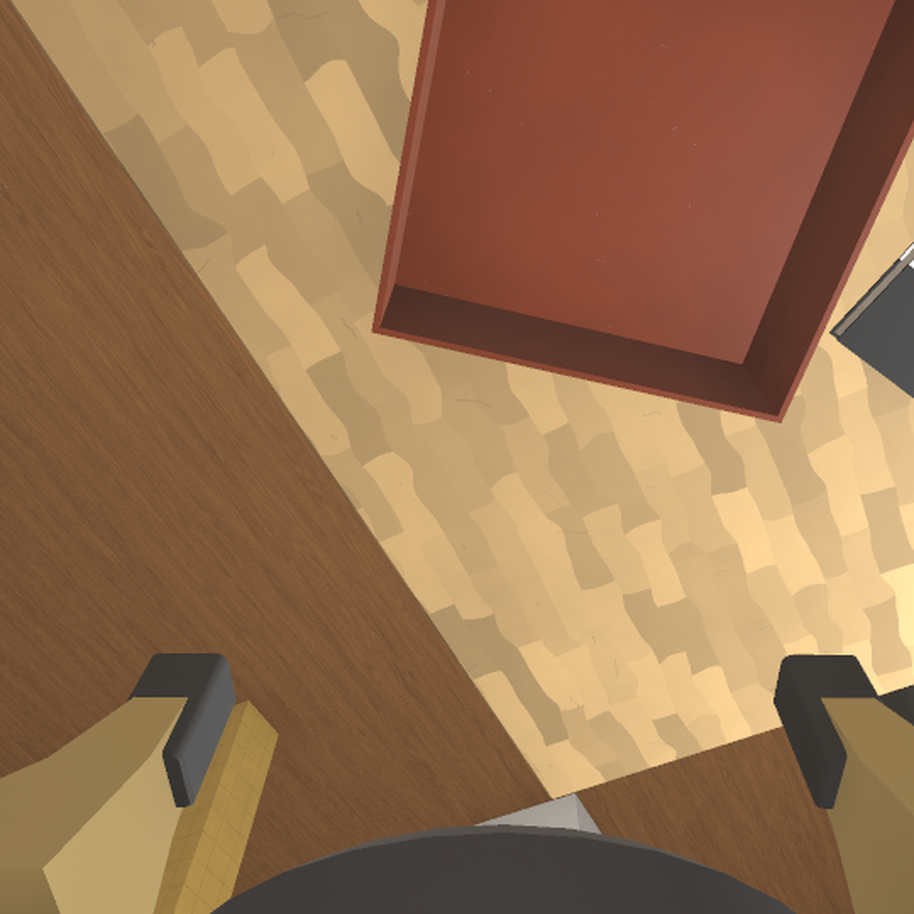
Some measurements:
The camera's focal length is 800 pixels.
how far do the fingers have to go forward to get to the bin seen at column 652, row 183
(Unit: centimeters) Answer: Approx. 25.3 centimeters
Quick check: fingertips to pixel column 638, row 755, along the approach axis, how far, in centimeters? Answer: Approx. 27.1 centimeters
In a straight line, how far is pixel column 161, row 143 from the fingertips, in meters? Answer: Approx. 0.292 meters
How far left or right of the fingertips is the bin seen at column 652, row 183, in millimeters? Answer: Right: 60 millimeters
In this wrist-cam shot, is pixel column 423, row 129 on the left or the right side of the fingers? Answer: Left
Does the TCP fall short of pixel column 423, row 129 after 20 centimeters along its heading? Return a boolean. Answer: True
